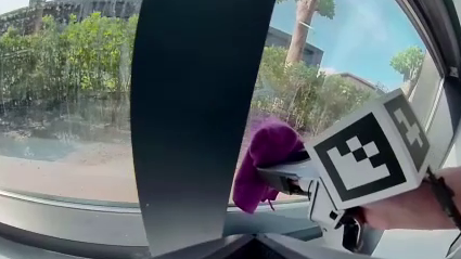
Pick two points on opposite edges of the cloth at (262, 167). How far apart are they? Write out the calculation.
Actual size ≈ 14.7 cm
Endpoints: (240, 208), (287, 125)
Apparent size = sqrt((287 - 240)^2 + (208 - 125)^2) = 95 px
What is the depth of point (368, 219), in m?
0.150
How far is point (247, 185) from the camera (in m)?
0.247
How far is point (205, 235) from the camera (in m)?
0.145
